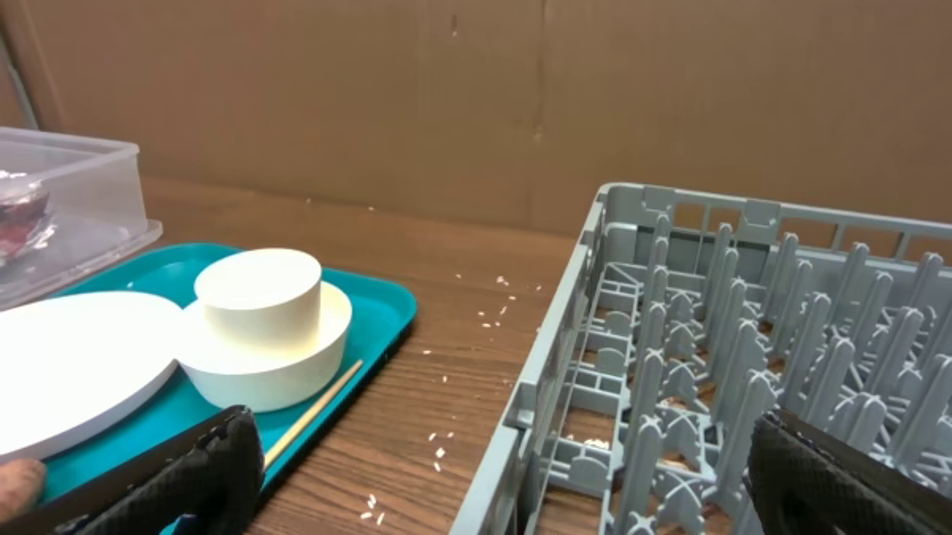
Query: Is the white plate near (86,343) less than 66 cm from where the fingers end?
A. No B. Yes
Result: B
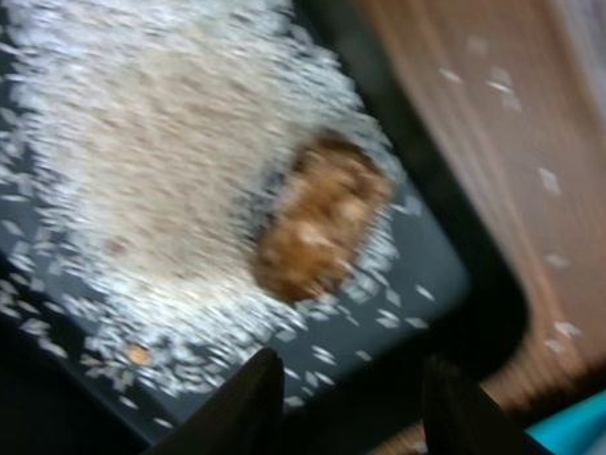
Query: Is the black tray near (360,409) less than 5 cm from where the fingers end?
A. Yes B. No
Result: B
